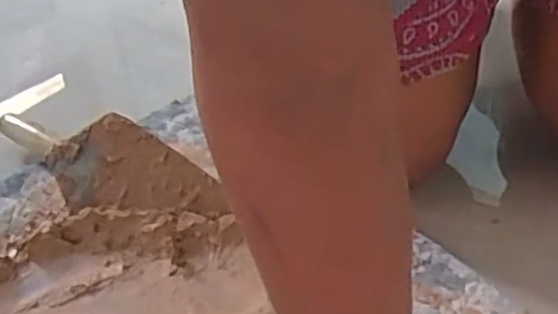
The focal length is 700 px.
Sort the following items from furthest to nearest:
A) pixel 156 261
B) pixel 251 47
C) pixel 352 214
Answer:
pixel 156 261, pixel 352 214, pixel 251 47

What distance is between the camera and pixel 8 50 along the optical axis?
190.2 centimetres

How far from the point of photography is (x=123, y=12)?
1.969 m

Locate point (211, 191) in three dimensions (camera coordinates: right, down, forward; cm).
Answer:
(-6.0, 3.0, 61.2)

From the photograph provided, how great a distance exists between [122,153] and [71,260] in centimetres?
10.2

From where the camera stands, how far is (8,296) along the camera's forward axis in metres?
0.560

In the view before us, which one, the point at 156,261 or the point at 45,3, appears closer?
the point at 156,261

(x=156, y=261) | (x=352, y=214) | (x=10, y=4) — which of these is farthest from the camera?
(x=10, y=4)

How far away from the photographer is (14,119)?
0.737 m

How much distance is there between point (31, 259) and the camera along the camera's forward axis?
0.591 metres

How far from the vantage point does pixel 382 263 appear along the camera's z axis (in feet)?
1.041

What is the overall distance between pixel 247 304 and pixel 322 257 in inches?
9.82

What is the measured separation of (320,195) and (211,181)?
1.121ft

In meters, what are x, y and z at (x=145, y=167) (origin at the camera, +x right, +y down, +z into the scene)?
(-0.120, 0.009, 0.619)

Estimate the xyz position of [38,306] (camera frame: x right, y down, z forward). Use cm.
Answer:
(-19.0, 11.8, 55.0)

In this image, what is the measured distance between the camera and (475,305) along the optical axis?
520mm

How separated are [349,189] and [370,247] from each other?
0.034 meters

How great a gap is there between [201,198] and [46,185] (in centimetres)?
17.1

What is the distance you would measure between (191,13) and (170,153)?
356 mm

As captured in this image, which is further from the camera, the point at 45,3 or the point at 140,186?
the point at 45,3

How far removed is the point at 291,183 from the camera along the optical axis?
0.283 metres

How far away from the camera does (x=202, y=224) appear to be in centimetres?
59.5

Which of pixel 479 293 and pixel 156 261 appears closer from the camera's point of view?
pixel 479 293
